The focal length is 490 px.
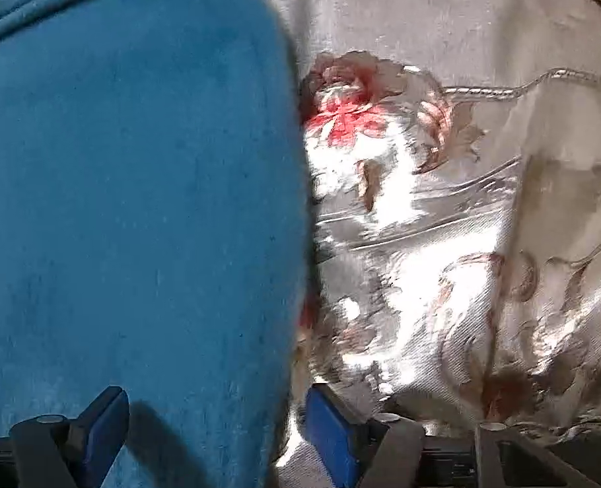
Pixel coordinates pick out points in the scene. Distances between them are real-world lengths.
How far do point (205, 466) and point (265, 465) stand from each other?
19 mm

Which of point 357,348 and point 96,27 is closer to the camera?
point 357,348

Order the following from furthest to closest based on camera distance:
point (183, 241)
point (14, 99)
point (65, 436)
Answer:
1. point (14, 99)
2. point (183, 241)
3. point (65, 436)

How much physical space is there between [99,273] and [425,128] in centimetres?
14.6

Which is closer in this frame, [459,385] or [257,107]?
[459,385]

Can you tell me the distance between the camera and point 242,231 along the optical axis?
182 millimetres

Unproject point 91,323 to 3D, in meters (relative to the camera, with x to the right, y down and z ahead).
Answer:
(-0.080, 0.030, 0.176)

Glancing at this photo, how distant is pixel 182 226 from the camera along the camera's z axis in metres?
0.19

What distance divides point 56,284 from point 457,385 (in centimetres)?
16.1

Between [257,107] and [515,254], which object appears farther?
[257,107]

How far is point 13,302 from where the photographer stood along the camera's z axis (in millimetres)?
186

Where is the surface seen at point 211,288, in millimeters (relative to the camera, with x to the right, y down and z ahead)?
(-32, 16, 173)

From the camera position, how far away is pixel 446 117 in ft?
0.64

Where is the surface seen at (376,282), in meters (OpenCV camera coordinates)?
(0.027, 0.013, 0.172)

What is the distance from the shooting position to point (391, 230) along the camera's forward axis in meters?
0.18

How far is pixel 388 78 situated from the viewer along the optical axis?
210 mm

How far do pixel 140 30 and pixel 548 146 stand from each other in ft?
0.71

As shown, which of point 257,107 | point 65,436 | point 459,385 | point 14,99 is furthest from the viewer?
point 14,99

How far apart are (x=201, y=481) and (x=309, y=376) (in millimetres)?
50

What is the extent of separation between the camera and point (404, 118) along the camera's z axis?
20.0 cm

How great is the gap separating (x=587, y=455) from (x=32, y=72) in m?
0.34

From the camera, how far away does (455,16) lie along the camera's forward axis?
8.65 inches

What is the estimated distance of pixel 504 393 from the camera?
6.11 inches
